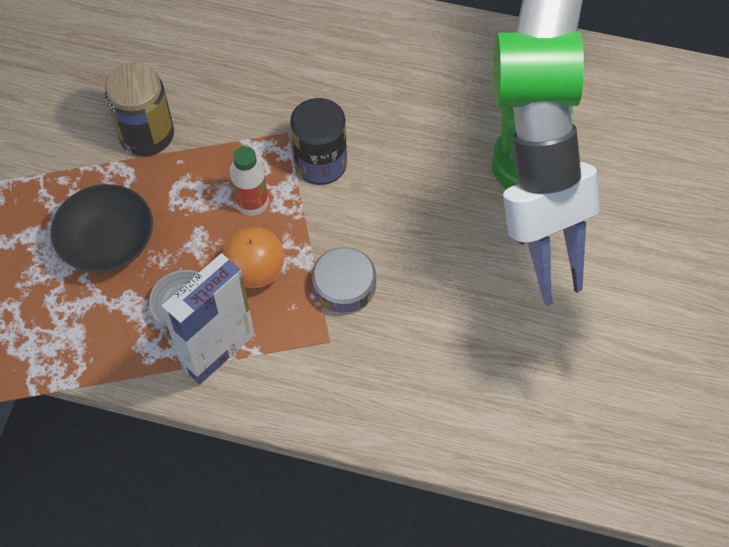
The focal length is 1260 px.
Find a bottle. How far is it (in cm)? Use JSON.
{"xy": [248, 181], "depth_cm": 167.0}
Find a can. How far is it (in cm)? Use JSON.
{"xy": [319, 140], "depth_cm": 167.2}
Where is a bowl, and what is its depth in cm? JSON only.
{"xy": [102, 228], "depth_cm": 173.1}
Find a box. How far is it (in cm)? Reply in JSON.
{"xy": [209, 318], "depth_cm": 151.6}
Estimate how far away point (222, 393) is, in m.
1.617
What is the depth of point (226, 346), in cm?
160.7
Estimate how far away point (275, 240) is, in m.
1.652
